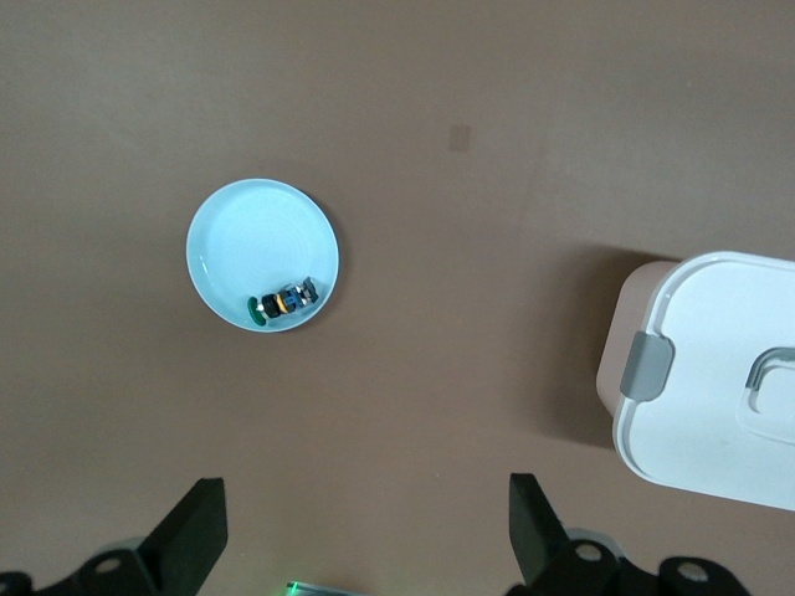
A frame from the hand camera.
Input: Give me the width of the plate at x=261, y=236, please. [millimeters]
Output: I'd put it at 186 millimeters.
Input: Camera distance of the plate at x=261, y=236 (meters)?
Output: The plate at x=261, y=236 sits about 0.586 meters away.
